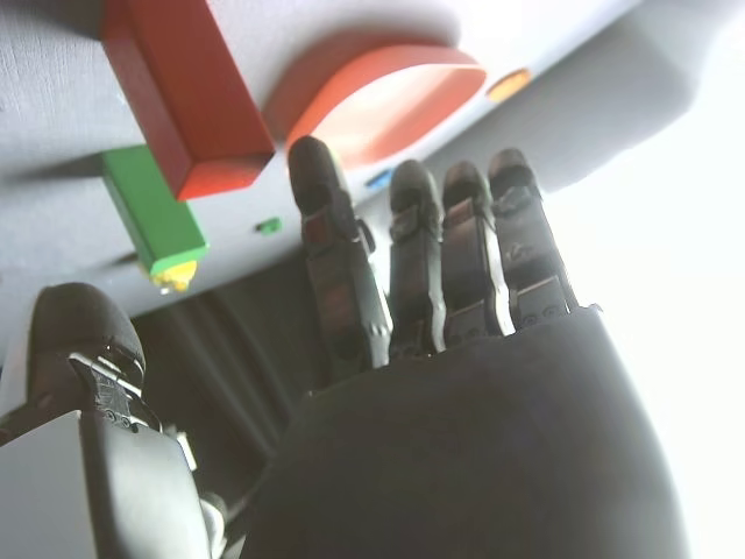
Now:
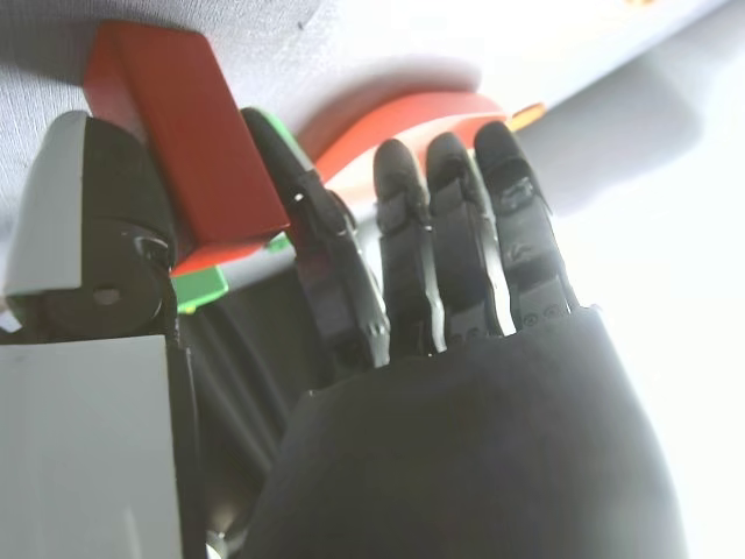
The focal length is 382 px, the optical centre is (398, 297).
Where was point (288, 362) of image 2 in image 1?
[287, 351]
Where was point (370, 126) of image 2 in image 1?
[347, 78]
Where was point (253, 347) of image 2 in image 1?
[252, 336]
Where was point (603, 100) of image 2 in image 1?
[590, 66]
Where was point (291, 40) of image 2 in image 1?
out of view
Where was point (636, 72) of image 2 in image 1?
[621, 34]
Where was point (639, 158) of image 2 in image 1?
[629, 125]
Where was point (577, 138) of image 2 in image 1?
[566, 106]
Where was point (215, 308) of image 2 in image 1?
[213, 298]
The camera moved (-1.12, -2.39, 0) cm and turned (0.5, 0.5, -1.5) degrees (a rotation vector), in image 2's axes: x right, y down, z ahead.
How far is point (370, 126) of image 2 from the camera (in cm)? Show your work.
Same point in image 1: (347, 78)
Lens distortion: small
With the camera's turn undone = (347, 78) rotated by (-0.5, -0.5, 1.5) degrees = (350, 81)
Disparity in y = 81 - 126 = -45 px
Pixels from centre = 81 - 297 = -216 px
Depth = (focal length * move down - pixels from centre * move ahead) / disparity = (382 * (-2.39) - (-216) * 0) / (-45) = (-912.98 - 0) / (-45) = -912.98 / (-45) = 20.3 cm
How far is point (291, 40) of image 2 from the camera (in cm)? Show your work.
Same point in image 1: out of view, so can't triangulate
Depth by eye ≈ 12.8 cm
